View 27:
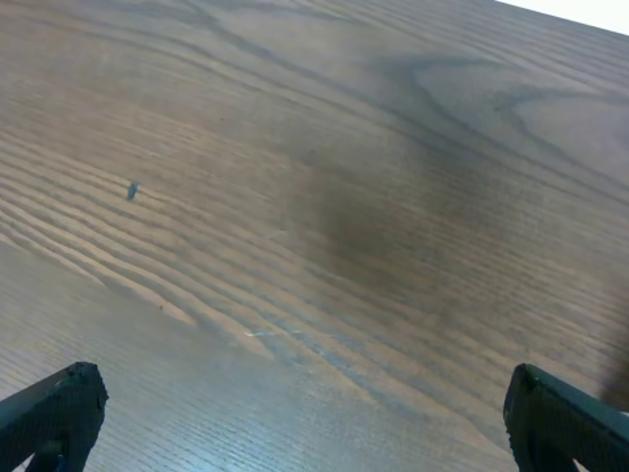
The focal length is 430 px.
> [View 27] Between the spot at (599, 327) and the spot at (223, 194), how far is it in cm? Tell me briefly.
Estimated: 28.0 centimetres.
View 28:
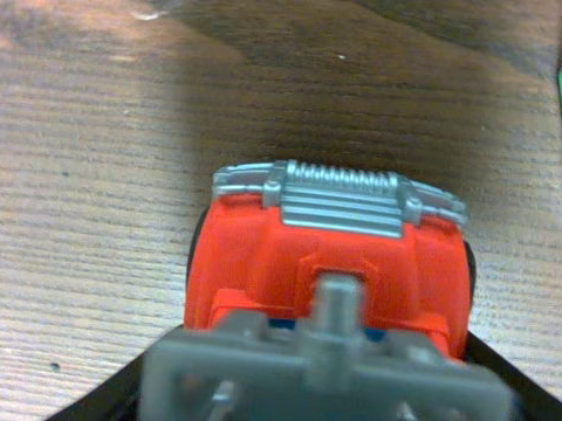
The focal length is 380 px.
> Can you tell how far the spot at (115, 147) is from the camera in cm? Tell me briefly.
The spot at (115, 147) sits about 11.0 centimetres away.
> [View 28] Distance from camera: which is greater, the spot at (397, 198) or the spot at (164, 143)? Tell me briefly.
The spot at (164, 143) is the farther one.
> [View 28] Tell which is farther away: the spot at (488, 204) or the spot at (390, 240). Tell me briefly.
The spot at (488, 204), by depth.
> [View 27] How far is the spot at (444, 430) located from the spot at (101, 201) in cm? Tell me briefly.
I'd say 29.5 centimetres.
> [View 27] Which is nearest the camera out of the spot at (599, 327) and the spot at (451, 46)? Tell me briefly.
The closer one is the spot at (599, 327).
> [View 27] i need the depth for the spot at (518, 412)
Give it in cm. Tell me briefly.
Somewhere near 9.5 centimetres.
